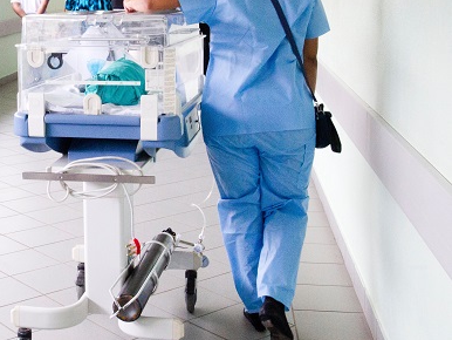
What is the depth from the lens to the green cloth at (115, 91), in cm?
261.1
